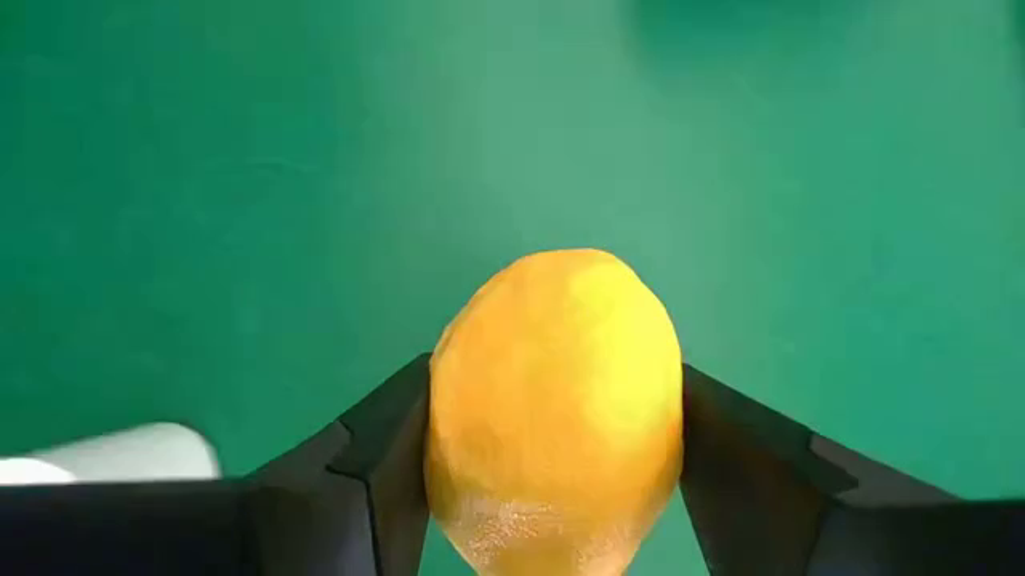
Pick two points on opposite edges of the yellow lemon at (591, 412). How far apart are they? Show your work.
Real span: about 4.2 cm
Endpoints: (430, 412), (681, 412)
Span in pixels = 681 - 430 = 251 px
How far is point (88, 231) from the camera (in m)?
0.254
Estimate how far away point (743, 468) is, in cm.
7.4
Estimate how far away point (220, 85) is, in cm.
25.4
